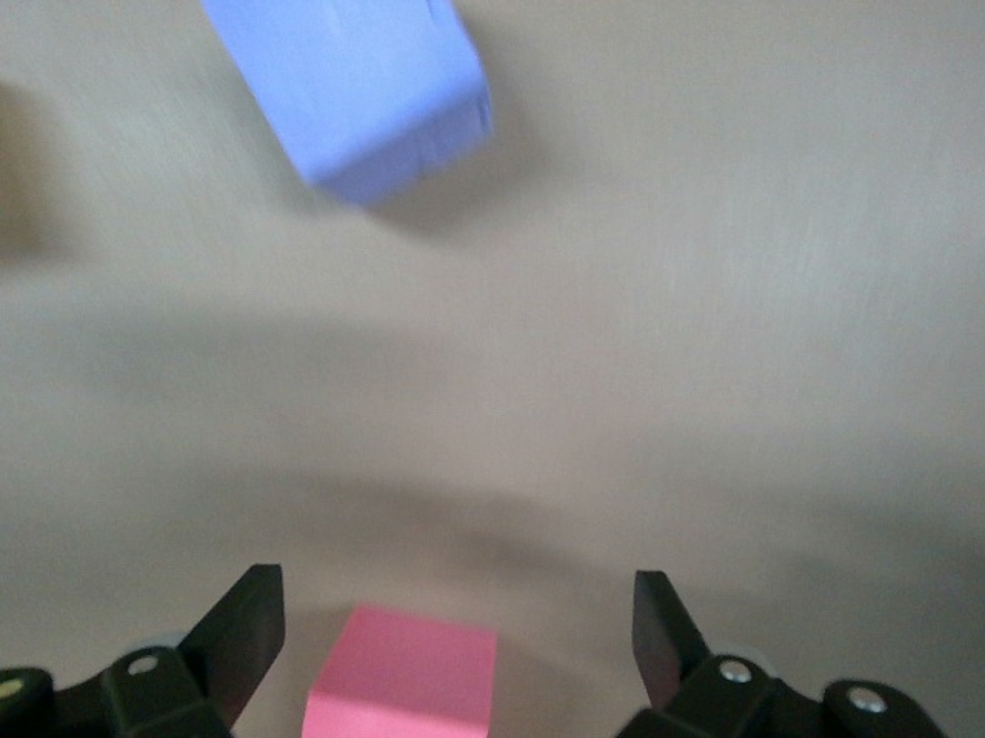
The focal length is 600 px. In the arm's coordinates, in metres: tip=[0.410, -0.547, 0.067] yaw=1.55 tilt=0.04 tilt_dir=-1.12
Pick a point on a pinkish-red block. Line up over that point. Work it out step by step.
Pinkish-red block: pixel (404, 677)
Spot straight below the gripper: (477, 511)
Gap right in the picture ≈ -0.024 m
Gap up in the picture ≈ -0.047 m
Picture right, in the arm's axes = (cos(yaw), sin(yaw)) = (cos(1.55), sin(1.55)) = (0.021, 1.000)
Picture up, in the arm's axes = (-sin(yaw), cos(yaw)) = (-1.000, 0.021)
Move = gap right × picture right + gap up × picture up = -0.024 × (0.021, 1.000) + (-0.047) × (-1.000, 0.021) = (0.046, -0.025) m
Goal = tip + move = (0.410, -0.547) + (0.046, -0.025) = (0.456, -0.572) m
Distance to move = √(0.046² + (-0.025)²) = 0.052 m
Already lined up (within 0.02 m)? 0.052 ≥ 0.02, so no
